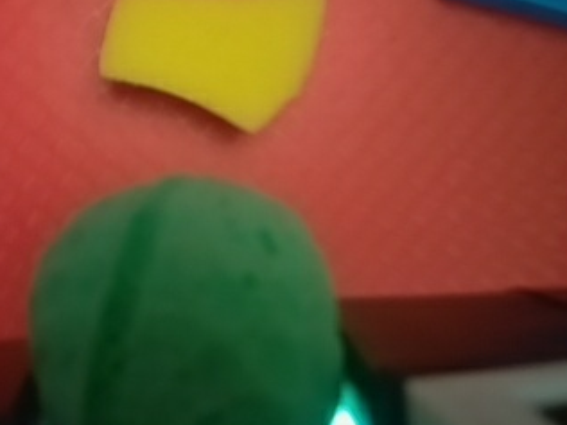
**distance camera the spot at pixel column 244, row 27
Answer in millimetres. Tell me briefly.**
Roughly 162 mm from the viewpoint.

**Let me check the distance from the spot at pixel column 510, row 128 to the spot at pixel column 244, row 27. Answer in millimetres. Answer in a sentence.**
My estimate is 96 mm.

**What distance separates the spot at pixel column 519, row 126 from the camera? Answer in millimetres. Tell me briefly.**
Looks like 203 mm.

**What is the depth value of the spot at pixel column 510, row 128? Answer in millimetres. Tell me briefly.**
Estimated at 202 mm.

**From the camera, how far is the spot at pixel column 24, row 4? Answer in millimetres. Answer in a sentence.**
It's roughly 163 mm from the lens.

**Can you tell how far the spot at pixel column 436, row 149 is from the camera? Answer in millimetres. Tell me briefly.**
Around 198 mm.

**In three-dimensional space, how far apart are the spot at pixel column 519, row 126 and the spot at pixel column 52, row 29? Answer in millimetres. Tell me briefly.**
Approximately 152 mm.

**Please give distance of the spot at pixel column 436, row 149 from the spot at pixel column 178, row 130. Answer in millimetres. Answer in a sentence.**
The distance is about 84 mm.

